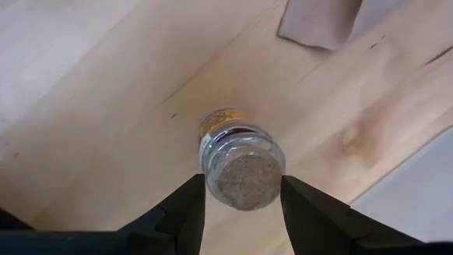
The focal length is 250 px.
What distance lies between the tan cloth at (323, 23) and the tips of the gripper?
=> ~0.106 m.
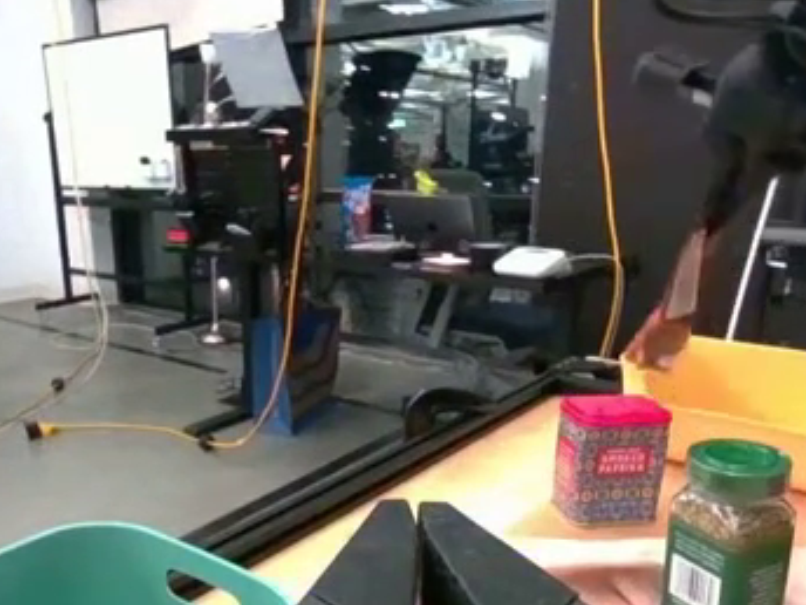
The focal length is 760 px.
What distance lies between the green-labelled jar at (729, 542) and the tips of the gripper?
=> ~0.293 m.
